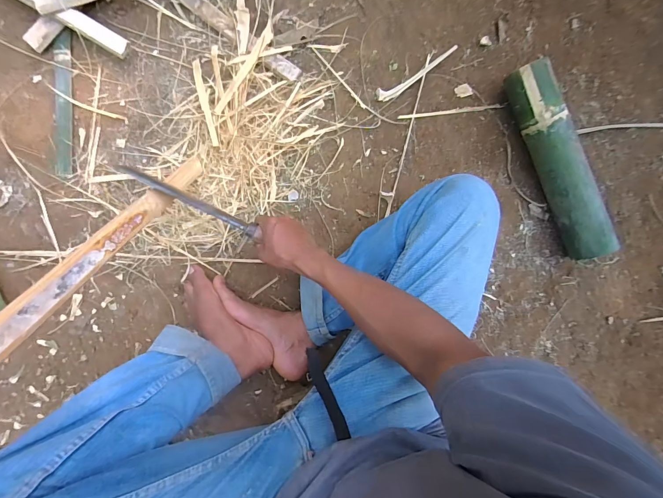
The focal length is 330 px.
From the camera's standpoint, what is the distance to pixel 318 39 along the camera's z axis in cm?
64.1

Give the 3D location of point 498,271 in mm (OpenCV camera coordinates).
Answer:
(337, 45, 670)

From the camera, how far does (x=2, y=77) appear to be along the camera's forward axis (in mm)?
629

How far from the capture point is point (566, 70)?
69.7 cm

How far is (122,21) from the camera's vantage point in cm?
63.5

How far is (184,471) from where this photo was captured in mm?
382

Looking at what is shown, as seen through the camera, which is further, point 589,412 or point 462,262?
point 462,262

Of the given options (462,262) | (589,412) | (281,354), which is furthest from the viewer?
(281,354)

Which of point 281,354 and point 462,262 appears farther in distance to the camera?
point 281,354

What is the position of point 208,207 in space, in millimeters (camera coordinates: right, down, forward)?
(-190, -64, 515)

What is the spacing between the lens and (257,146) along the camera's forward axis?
2.057ft

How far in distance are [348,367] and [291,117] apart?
462 mm

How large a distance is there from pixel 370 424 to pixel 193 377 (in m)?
0.272

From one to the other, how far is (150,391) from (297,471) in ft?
0.808

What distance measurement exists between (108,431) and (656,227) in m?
1.037

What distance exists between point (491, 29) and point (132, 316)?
925 millimetres

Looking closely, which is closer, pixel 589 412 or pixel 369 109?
pixel 589 412

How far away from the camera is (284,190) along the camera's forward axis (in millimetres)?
646

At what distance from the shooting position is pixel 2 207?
0.636 metres

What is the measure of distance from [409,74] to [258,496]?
732 millimetres

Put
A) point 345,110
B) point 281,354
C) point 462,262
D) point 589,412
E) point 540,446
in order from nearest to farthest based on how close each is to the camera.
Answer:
point 540,446, point 589,412, point 462,262, point 281,354, point 345,110

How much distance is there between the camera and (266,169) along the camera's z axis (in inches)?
24.97

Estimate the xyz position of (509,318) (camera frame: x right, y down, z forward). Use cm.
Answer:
(35.9, 14.0, 67.1)
